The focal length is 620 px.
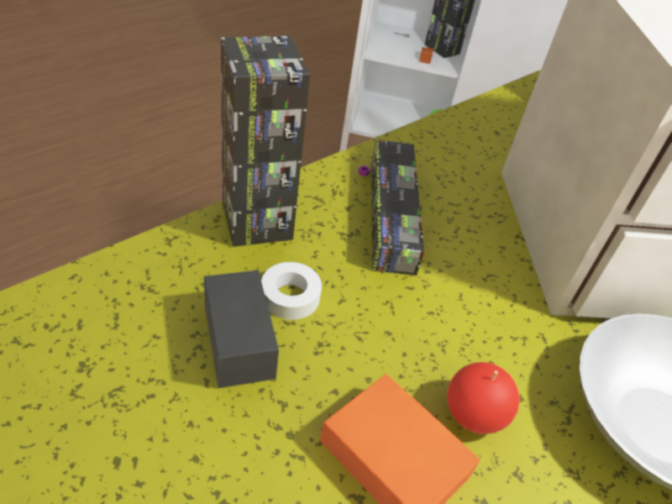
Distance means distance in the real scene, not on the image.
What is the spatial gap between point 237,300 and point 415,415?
0.18 meters

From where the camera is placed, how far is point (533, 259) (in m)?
0.70

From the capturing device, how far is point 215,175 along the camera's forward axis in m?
1.80

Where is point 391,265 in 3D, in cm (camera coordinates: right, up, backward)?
(5.8, -1.5, -65.9)

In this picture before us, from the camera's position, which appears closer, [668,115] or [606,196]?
[668,115]

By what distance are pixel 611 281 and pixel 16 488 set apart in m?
0.54

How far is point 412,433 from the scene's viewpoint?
499mm

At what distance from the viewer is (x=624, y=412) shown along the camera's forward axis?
57.2 centimetres

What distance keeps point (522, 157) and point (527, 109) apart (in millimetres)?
57

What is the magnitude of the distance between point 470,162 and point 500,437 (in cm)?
40.4

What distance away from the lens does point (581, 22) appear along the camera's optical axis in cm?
62.8

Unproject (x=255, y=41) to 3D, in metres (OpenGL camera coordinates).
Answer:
(-0.074, 0.193, -0.573)

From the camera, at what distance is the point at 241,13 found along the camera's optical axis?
2.56 m

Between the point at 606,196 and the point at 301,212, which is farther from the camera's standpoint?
the point at 301,212

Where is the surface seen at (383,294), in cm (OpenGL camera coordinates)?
(4.9, -4.4, -64.4)

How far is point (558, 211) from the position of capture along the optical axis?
0.65 m

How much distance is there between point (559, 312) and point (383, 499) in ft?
0.95

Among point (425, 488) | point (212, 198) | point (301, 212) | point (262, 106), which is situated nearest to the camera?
point (425, 488)

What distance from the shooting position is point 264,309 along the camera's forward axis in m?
0.55

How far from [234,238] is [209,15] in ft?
6.94

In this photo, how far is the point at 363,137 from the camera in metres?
2.03

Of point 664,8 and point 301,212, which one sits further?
point 301,212

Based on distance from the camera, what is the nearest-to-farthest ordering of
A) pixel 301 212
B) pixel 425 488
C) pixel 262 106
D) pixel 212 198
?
pixel 425 488
pixel 262 106
pixel 301 212
pixel 212 198
